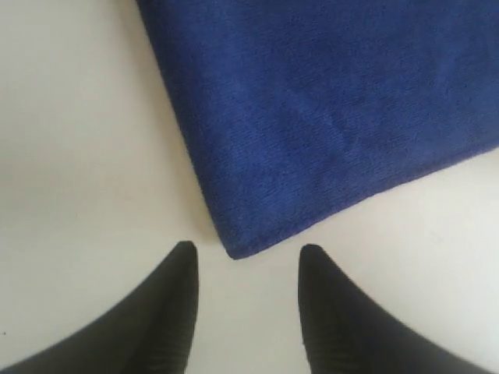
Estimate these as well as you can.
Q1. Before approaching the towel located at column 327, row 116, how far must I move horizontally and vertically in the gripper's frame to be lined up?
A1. It's 3.5 centimetres right and 3.6 centimetres up.

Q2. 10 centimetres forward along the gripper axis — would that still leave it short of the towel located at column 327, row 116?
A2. No.

